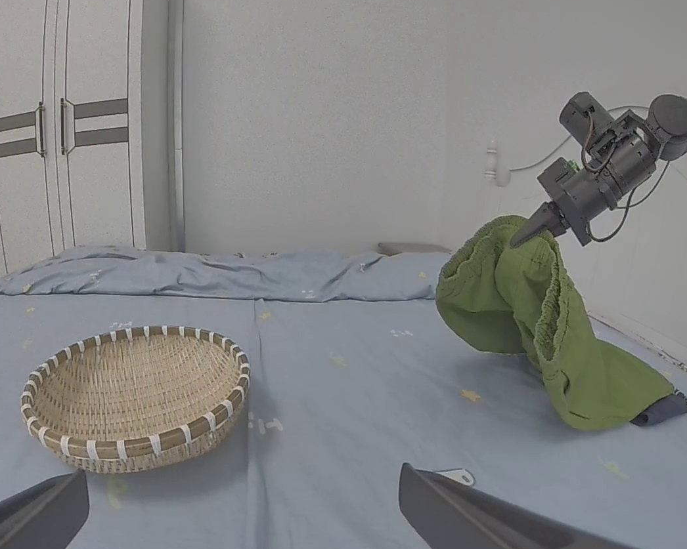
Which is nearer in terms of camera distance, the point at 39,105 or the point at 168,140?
the point at 39,105

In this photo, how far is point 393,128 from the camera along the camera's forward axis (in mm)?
1971

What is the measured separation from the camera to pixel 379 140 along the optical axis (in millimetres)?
1964

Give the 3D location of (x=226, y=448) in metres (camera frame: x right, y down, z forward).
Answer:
(-0.123, 0.195, 0.334)

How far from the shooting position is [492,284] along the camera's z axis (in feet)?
1.666

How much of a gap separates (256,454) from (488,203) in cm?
162.1

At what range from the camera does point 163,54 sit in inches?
55.71

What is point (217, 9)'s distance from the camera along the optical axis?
1530 mm

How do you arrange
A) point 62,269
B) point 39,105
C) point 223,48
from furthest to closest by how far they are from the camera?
point 223,48 → point 39,105 → point 62,269

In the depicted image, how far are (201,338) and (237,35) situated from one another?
1843mm

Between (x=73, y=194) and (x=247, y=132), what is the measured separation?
0.973 metres

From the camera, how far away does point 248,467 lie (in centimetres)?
31.1

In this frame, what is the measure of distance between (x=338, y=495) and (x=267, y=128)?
1834 millimetres

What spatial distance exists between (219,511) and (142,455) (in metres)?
0.093

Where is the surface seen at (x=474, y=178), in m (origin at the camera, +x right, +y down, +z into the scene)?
(0.685, -0.494, 1.763)

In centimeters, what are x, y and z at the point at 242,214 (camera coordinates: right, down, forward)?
(-55.4, -34.4, 184.4)

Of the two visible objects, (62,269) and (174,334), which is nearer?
(174,334)

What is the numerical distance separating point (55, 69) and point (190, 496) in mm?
1648

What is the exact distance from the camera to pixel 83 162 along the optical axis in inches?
43.27

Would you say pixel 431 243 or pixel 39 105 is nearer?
pixel 39 105

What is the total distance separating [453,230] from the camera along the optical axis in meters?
2.014

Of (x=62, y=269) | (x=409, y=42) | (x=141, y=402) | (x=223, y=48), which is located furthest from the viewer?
(x=409, y=42)

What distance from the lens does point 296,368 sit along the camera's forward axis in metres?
0.540
